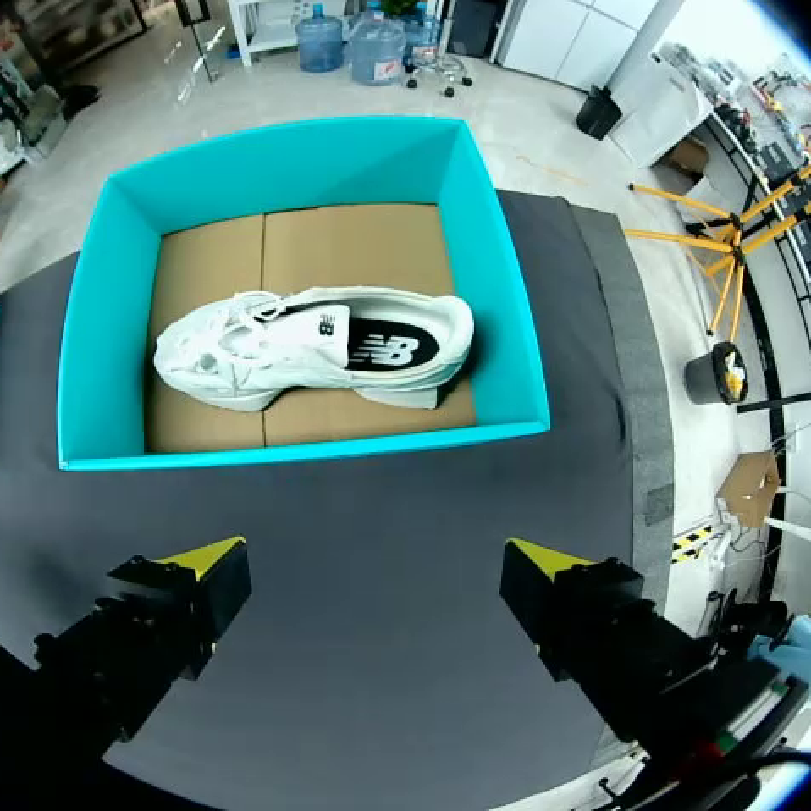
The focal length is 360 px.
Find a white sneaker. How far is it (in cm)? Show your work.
Location: (390, 344)
Opposite edges: (313, 289), (314, 387)
Span in pixels = sqrt((314 - 313)**2 + (387 - 289)**2) = 98 px
Actual span ~ 7.6 cm
Depth = focal length * actual span / span in pixels = 360 * 7.6 / 98 = 27.9 cm
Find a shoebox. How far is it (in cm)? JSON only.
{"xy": [359, 200], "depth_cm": 36.6}
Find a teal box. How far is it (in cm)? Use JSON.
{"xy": [347, 159], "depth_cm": 29.5}
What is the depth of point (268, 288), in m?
0.356
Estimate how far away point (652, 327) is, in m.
0.386
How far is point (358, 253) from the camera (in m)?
0.365
